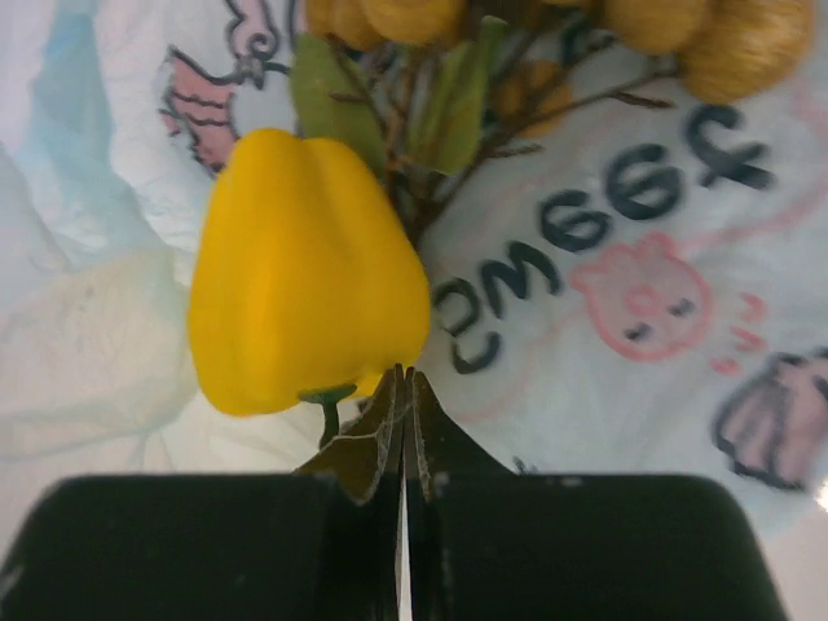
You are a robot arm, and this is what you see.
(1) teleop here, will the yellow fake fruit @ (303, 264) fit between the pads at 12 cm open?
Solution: Yes.
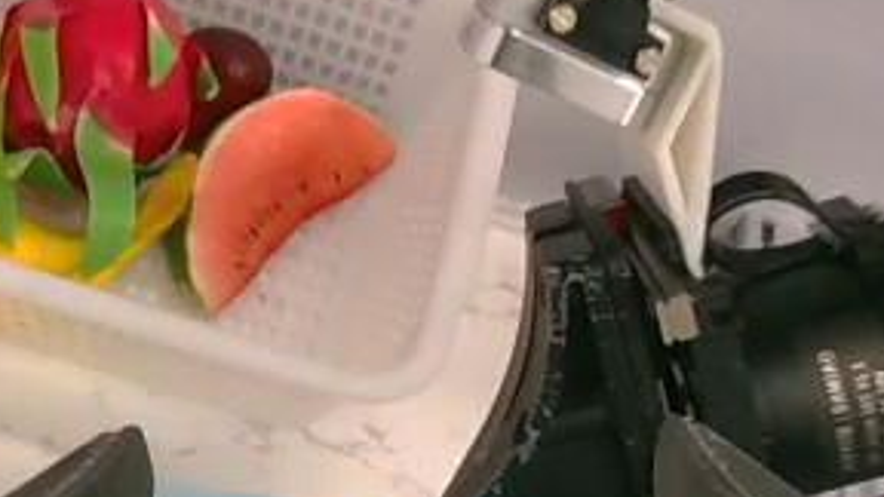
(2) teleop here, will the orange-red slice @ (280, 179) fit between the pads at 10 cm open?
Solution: Yes.
